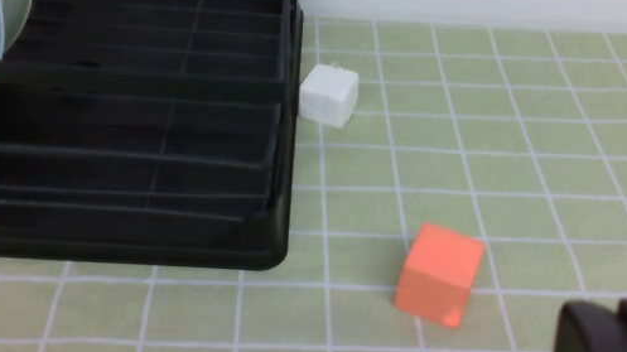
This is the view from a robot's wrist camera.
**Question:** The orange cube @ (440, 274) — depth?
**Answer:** 41.4 cm

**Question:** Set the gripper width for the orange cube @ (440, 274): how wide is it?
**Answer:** 3.7 cm

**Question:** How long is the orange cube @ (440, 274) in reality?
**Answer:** 5.4 cm

